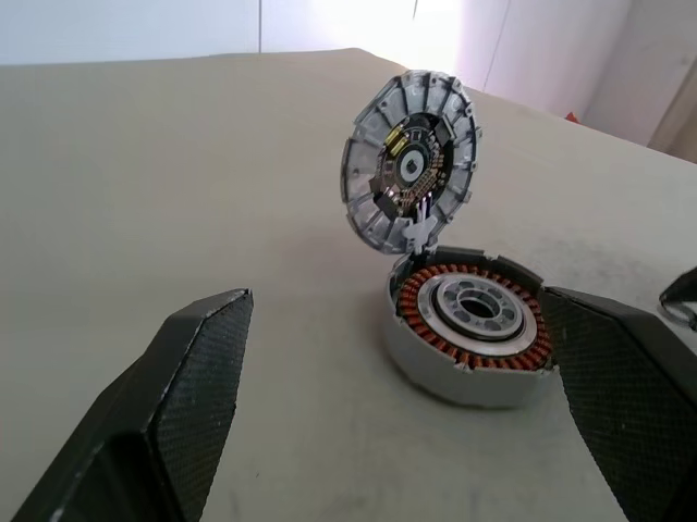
Operator: The spot at pixel column 480, row 319 closer than the spot at pixel column 451, row 174? True or false?
Robot: true
Operator: Which of the two, the spot at pixel column 187, row 499 or the spot at pixel column 436, row 257, is further from the camera?
Robot: the spot at pixel column 436, row 257
Operator: Distance of the spot at pixel column 396, row 225 from the lens?
Robot: about 21.1 centimeters
Operator: camera to the spot at pixel column 366, row 54 distance pls
Robot: about 80.0 centimeters
Operator: If you stretched a string from the spot at pixel column 440, row 360 straight to the spot at pixel column 436, row 257, how long would it be?
Robot: about 7.6 centimeters
Operator: what is distance between the spot at pixel column 396, row 225 and the spot at pixel column 187, row 499
Robot: about 16.3 centimeters
Operator: Report the depth value at the spot at pixel column 440, row 360.
Robot: about 17.3 centimeters
